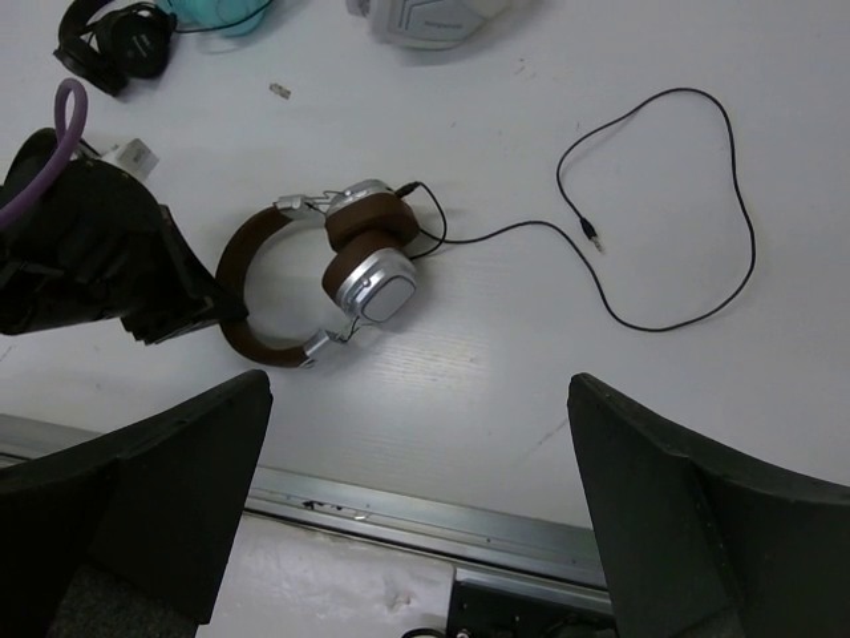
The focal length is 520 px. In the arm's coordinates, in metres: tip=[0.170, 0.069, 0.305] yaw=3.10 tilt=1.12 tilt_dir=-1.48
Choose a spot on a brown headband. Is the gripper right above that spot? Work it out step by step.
Brown headband: at (241, 251)
Going straight down, the gripper lands at: (527, 419)
Offset right in the picture ≈ -0.266 m
Offset up in the picture ≈ 0.158 m
Picture right, in the arm's axes = (cos(yaw), sin(yaw)) = (cos(3.10), sin(3.10)) = (-0.999, 0.042)
Picture up, in the arm's axes = (-sin(yaw), cos(yaw)) = (-0.042, -0.999)
Move = offset right * picture right + offset up * picture up = -0.266 * (-0.999, 0.042) + 0.158 * (-0.042, -0.999) = (0.259, -0.169) m
Target = tip + move = (0.170, 0.069) + (0.259, -0.169) = (0.429, -0.100) m
Distance to move = sqrt(0.259^2 + (-0.169)^2) = 0.309 m
Lined up (within 0.02 m)? 0.309 >= 0.02, so no
